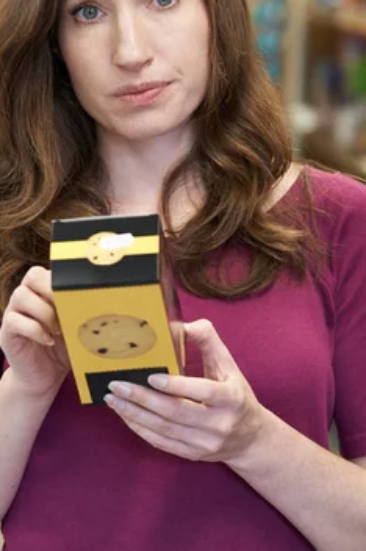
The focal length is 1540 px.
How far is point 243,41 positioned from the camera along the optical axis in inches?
66.5

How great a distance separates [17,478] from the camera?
5.14 ft

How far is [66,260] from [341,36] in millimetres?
5079

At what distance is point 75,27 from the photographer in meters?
1.63

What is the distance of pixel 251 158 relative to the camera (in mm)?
1670

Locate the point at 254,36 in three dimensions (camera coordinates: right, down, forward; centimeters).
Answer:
(8, -27, 173)

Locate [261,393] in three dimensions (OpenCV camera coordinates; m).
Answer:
(0.08, 0.12, 1.55)

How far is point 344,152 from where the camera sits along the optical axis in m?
5.34

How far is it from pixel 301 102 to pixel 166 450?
558cm

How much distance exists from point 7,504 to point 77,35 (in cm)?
50

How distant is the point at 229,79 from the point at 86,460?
1.43 feet

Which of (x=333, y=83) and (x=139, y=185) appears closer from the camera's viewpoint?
(x=139, y=185)

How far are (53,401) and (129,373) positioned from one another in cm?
27

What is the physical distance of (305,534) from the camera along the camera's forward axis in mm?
1560

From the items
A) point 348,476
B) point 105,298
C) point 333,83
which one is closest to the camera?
point 105,298

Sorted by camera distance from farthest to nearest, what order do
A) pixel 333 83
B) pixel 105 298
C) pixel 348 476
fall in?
pixel 333 83 → pixel 348 476 → pixel 105 298

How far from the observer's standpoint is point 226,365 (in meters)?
1.36

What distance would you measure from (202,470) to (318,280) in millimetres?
232

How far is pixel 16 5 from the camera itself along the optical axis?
1656 mm

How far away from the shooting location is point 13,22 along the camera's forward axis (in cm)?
166

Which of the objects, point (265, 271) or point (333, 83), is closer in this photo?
point (265, 271)

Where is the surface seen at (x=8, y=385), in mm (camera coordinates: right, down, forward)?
(-169, 107, 1489)
